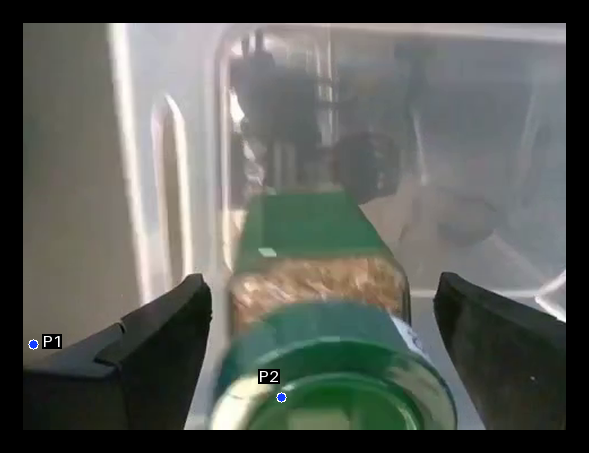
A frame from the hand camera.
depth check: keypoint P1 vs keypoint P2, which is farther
keypoint P1
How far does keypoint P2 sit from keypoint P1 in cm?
16.9
